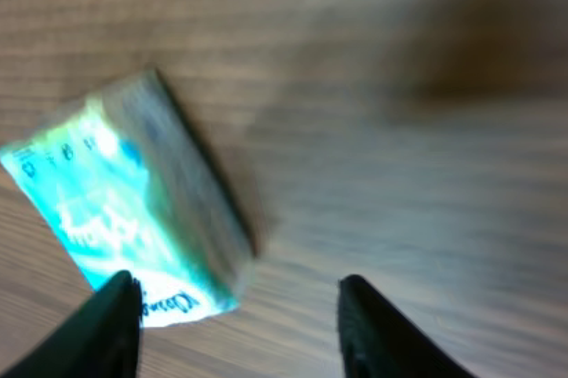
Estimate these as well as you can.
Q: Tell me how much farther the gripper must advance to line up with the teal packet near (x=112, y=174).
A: 0.03 meters.
